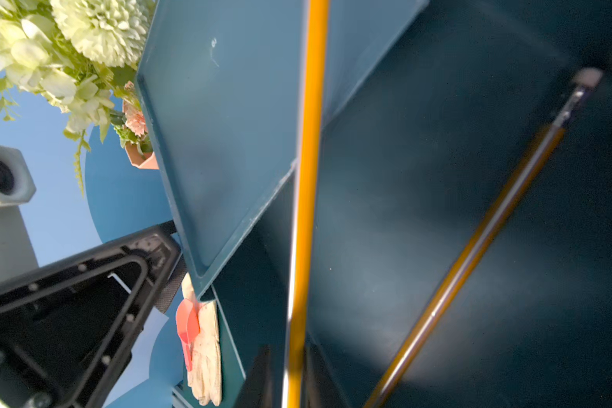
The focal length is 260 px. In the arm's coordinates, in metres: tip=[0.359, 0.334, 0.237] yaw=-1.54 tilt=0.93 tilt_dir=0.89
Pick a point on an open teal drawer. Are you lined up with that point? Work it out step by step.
Open teal drawer: pixel (394, 196)
Spot straight below the gripper: (295, 370)
Error right in the image ≈ 0.010 m
Error up in the image ≈ 0.067 m
Image right, in the arm's axes = (cos(yaw), sin(yaw)) = (cos(-1.54), sin(-1.54)) = (0.031, -1.000)
Image up, in the arm's axes = (-sin(yaw), cos(yaw)) = (1.000, 0.031)
Move = error right × image right + error up × image up = 0.010 × (0.031, -1.000) + 0.067 × (1.000, 0.031) = (0.067, -0.008) m
New position = tip + move = (0.359, 0.334) + (0.067, -0.008) = (0.426, 0.326) m
Length of the move = √(0.067² + (-0.008)²) = 0.067 m
Lined up (within 0.02 m)? 0.067 ≥ 0.02, so no
